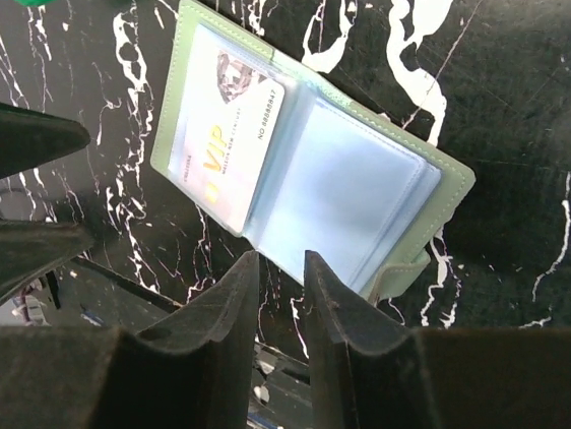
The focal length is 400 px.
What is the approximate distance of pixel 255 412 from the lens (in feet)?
1.019

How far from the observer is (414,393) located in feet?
0.136

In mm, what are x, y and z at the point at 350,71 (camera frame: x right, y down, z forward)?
(27, -60, 165)

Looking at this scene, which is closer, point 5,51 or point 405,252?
point 405,252

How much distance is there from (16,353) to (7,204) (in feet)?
1.572

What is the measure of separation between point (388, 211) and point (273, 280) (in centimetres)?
9.4

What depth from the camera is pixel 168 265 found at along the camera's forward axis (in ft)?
0.973

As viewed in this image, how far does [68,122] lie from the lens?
201 millimetres

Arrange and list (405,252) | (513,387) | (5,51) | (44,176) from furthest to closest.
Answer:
(44,176) > (5,51) > (405,252) > (513,387)

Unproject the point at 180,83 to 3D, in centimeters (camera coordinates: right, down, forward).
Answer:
(-5.6, -6.9, 21.0)

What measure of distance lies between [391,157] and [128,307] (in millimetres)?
296

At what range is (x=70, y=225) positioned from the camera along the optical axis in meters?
0.163

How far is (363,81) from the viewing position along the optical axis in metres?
0.164

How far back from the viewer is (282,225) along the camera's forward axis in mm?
206

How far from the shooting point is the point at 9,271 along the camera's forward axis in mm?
159

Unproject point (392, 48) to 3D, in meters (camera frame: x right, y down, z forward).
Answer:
(0.041, -0.064, 0.153)

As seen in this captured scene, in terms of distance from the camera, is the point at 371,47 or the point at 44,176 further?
the point at 44,176

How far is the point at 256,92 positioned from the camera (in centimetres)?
18.4

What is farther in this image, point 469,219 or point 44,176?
point 44,176

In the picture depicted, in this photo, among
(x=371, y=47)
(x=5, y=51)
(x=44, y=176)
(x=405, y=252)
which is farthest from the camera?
(x=44, y=176)

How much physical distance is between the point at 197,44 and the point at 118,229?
180 millimetres

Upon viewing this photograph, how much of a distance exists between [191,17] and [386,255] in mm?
147

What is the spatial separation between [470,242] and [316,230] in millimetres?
69
